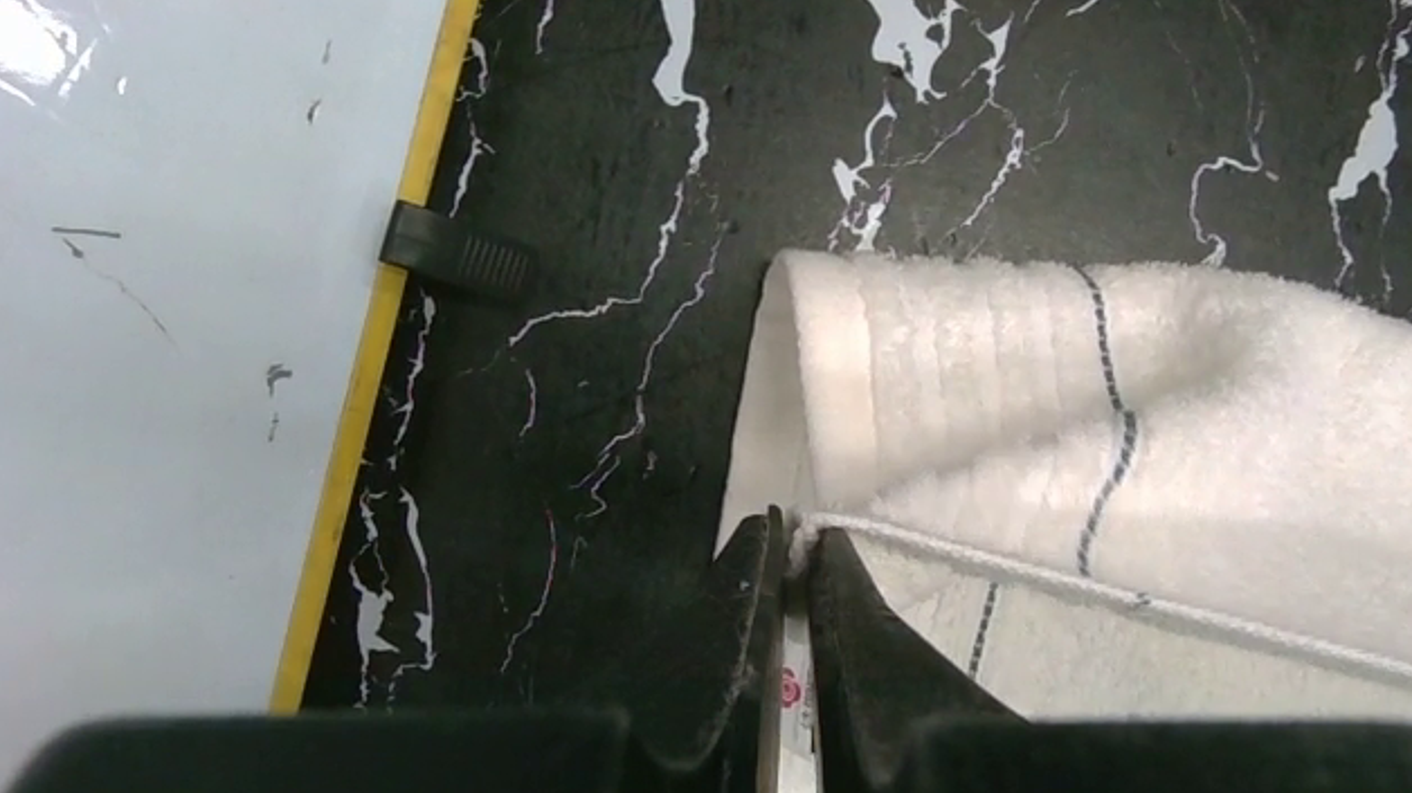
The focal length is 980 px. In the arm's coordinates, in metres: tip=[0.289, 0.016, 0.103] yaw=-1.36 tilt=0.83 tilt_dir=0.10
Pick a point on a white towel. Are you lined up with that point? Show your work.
White towel: at (1293, 511)
Spot straight below the gripper: (763, 480)
Gap right in the picture ≈ 0.131 m
Gap up in the picture ≈ -0.008 m
Picture right, in the arm's axes = (cos(yaw), sin(yaw)) = (cos(-1.36), sin(-1.36)) = (0.209, -0.978)
Picture up, in the arm's axes = (-sin(yaw), cos(yaw)) = (0.978, 0.209)
Move = gap right × picture right + gap up × picture up = 0.131 × (0.209, -0.978) + (-0.008) × (0.978, 0.209) = (0.020, -0.130) m
New position = tip + move = (0.289, 0.016) + (0.020, -0.130) = (0.309, -0.114) m
Length of the move = √(0.020² + (-0.130)²) = 0.132 m
Lined up (within 0.02 m)? 0.132 ≥ 0.02, so no
